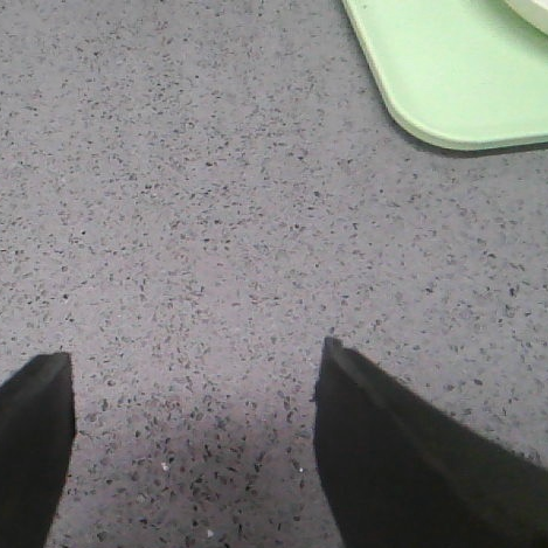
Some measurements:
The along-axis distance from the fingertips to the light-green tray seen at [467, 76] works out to 21.7cm.
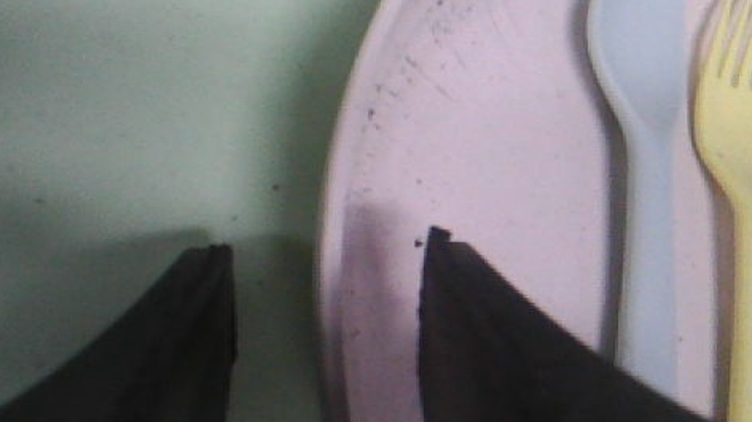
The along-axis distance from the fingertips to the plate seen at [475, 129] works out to 5.2cm.
